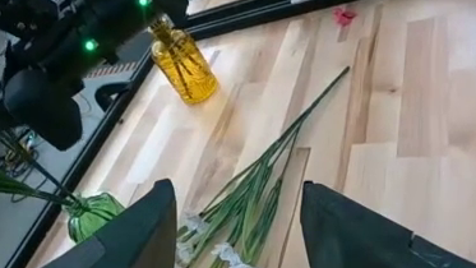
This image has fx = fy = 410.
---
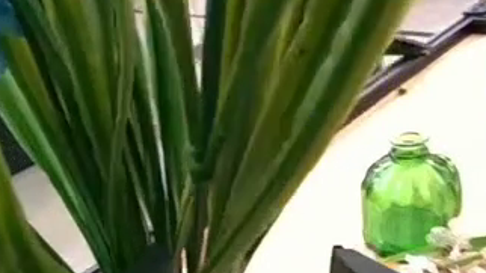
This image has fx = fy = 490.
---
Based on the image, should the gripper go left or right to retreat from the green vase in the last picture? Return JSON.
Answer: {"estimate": "left"}
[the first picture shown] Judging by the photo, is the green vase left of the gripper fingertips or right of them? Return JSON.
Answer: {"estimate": "left"}
